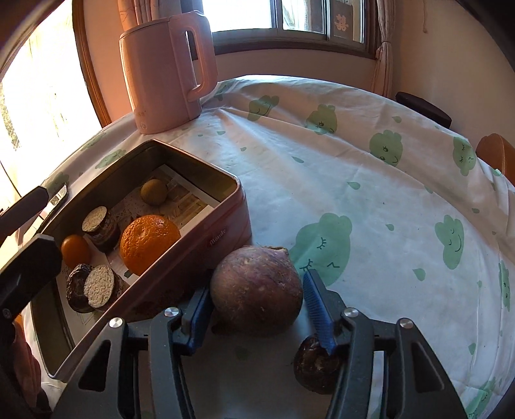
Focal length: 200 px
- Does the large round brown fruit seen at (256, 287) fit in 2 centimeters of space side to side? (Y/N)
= N
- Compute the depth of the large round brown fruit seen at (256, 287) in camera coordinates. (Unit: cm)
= 7.9
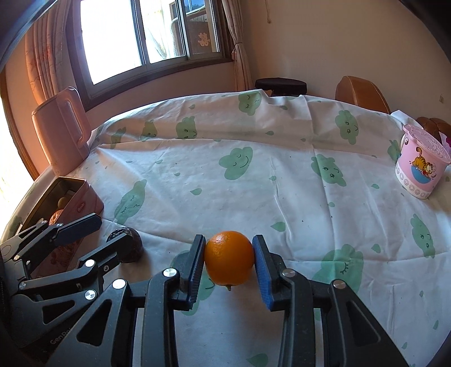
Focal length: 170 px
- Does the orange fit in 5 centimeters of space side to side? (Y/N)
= Y
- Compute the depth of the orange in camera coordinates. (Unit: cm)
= 10.2
